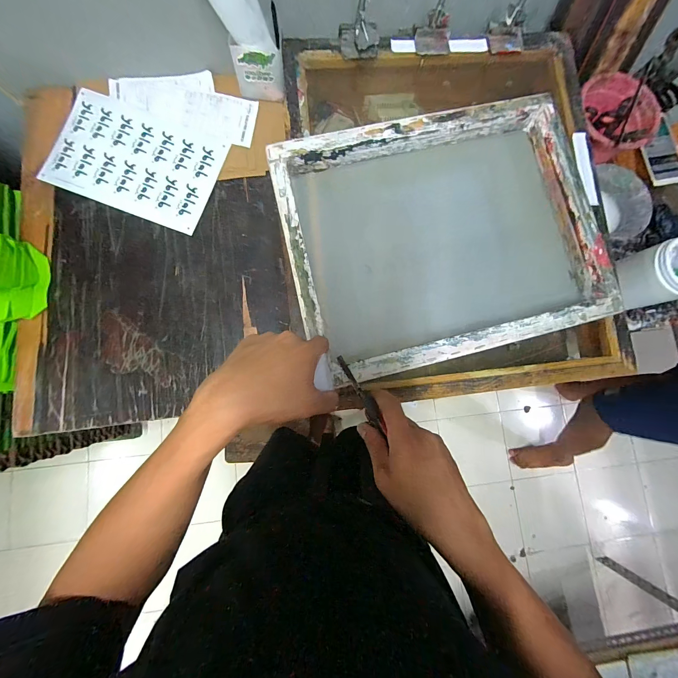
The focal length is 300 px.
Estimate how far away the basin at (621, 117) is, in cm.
55.6
